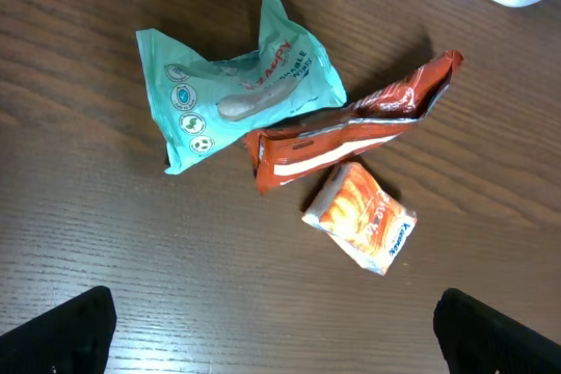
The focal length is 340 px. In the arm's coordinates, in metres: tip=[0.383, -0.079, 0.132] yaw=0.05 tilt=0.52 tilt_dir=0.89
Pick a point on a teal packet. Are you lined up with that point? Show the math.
Teal packet: pixel (239, 88)
Where the gripper would land: (196, 222)
Offset right in the picture ~ 0.018 m
Offset up in the picture ~ 0.081 m
Picture right, in the arm's axes = (cos(yaw), sin(yaw)) = (cos(0.05), sin(0.05)) = (0.999, 0.050)
Picture up, in the arm's axes = (-sin(yaw), cos(yaw)) = (-0.050, 0.999)
Move = offset right * picture right + offset up * picture up = 0.018 * (0.999, 0.050) + 0.081 * (-0.050, 0.999) = (0.014, 0.082) m
Goal = tip + move = (0.383, -0.079) + (0.014, 0.082) = (0.397, 0.003) m
Length of the move = sqrt(0.014**2 + 0.082**2) = 0.083 m
Lined up (within 0.02 m)? 0.083 >= 0.02, so no
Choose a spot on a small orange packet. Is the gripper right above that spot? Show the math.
Small orange packet: pixel (363, 216)
Where the gripper would land: (196, 222)
Offset right in the picture ~ 0.104 m
Offset up in the picture ~ 0.005 m
Picture right, in the arm's axes = (cos(yaw), sin(yaw)) = (cos(0.05), sin(0.05)) = (0.999, 0.050)
Picture up, in the arm's axes = (-sin(yaw), cos(yaw)) = (-0.050, 0.999)
Move = offset right * picture right + offset up * picture up = 0.104 * (0.999, 0.050) + 0.005 * (-0.050, 0.999) = (0.104, 0.010) m
Goal = tip + move = (0.383, -0.079) + (0.104, 0.010) = (0.487, -0.069) m
Length of the move = sqrt(0.104**2 + 0.010**2) = 0.104 m
Lined up (within 0.02 m)? 0.104 >= 0.02, so no
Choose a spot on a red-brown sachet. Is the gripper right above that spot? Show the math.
Red-brown sachet: pixel (342, 135)
Where the gripper would land: (196, 222)
Offset right in the picture ~ 0.088 m
Offset up in the picture ~ 0.058 m
Picture right, in the arm's axes = (cos(yaw), sin(yaw)) = (cos(0.05), sin(0.05)) = (0.999, 0.050)
Picture up, in the arm's axes = (-sin(yaw), cos(yaw)) = (-0.050, 0.999)
Move = offset right * picture right + offset up * picture up = 0.088 * (0.999, 0.050) + 0.058 * (-0.050, 0.999) = (0.085, 0.062) m
Goal = tip + move = (0.383, -0.079) + (0.085, 0.062) = (0.468, -0.017) m
Length of the move = sqrt(0.085**2 + 0.062**2) = 0.105 m
Lined up (within 0.02 m)? 0.105 >= 0.02, so no
